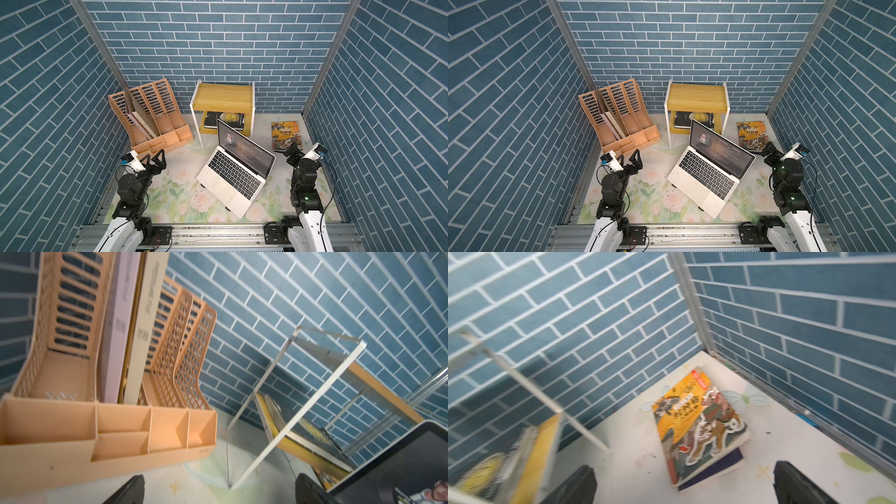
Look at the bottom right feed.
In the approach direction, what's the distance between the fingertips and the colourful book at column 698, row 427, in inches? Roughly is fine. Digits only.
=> 10
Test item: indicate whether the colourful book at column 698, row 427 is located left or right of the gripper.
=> right
